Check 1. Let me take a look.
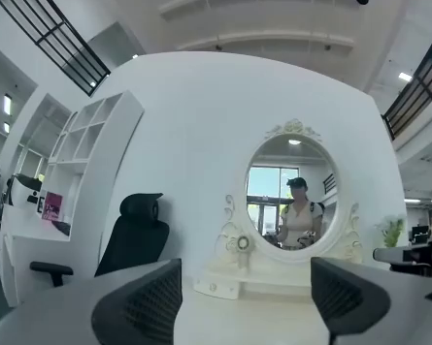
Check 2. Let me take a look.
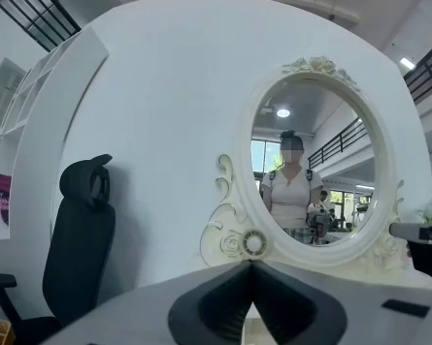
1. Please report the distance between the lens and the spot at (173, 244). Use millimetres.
about 418 millimeters
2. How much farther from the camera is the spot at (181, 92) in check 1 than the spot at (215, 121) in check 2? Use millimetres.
779 millimeters
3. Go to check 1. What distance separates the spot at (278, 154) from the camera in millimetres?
about 722 millimeters
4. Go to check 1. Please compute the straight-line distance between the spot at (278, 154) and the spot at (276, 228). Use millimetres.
about 386 millimeters
